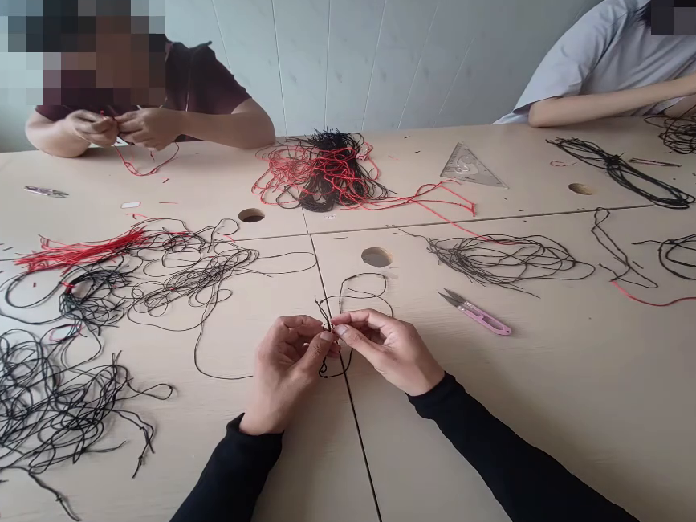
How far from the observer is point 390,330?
0.274 meters

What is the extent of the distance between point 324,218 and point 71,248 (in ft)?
1.485

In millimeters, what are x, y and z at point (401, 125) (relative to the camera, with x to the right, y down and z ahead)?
(315, -1110, 1695)

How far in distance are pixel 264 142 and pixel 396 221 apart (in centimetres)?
46.5

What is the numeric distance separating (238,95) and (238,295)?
0.664 meters

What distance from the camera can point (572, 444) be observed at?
281 millimetres

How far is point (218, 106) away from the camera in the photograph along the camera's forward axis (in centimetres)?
61.1

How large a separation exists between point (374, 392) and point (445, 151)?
2.421 ft

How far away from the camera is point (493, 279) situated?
0.424m

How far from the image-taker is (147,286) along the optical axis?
1.134ft

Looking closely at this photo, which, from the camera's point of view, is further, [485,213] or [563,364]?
[485,213]

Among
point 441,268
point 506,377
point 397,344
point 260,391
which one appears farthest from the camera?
point 441,268

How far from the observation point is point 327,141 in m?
0.700

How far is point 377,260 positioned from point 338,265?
67 mm

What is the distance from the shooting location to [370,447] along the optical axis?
10.58 inches

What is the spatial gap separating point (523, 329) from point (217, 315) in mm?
413

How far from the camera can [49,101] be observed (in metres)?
0.453

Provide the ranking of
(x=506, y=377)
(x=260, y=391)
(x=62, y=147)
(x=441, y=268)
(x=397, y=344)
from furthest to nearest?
(x=62, y=147) → (x=441, y=268) → (x=506, y=377) → (x=397, y=344) → (x=260, y=391)

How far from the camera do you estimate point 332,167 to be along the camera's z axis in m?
0.601

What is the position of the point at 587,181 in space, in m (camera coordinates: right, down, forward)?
(0.516, -0.229, 0.648)

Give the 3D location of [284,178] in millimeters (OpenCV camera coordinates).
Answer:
(-146, -245, 570)

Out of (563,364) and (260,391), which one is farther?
(563,364)

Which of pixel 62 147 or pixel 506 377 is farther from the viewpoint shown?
pixel 62 147
